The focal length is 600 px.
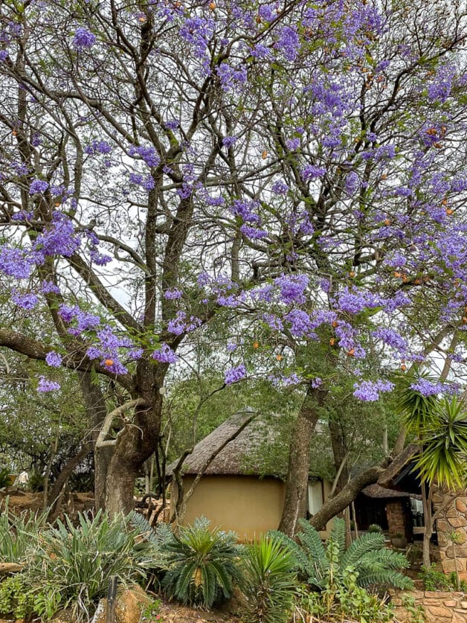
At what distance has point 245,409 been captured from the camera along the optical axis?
13.1 metres

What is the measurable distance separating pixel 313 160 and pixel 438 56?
95.1 inches

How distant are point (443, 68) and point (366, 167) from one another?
6.18 ft

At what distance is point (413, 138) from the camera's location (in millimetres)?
8638

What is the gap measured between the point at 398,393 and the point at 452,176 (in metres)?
3.31

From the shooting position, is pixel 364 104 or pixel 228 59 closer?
pixel 228 59

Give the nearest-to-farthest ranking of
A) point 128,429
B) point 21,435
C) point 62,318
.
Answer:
point 62,318, point 128,429, point 21,435

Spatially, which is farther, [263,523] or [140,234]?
[263,523]

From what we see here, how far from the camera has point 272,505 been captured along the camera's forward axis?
14388mm

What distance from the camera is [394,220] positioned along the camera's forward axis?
8034 mm

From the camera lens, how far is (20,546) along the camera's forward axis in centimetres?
681

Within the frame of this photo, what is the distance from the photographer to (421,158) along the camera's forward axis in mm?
8419

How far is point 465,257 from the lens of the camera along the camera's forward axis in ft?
24.2

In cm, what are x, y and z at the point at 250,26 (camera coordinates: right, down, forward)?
(20, -349, 723)

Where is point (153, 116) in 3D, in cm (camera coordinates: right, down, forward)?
(-103, -251, 762)

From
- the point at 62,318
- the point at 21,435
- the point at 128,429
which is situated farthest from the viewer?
the point at 21,435

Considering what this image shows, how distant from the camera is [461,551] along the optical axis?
869 centimetres

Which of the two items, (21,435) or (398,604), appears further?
(21,435)

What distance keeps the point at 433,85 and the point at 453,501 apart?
6.11 m

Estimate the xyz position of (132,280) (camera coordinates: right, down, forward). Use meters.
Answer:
(-1.48, -0.45, 8.71)

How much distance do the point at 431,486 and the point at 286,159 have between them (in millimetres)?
5495

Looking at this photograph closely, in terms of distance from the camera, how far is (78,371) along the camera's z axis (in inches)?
330

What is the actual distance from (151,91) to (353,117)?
3.04 meters
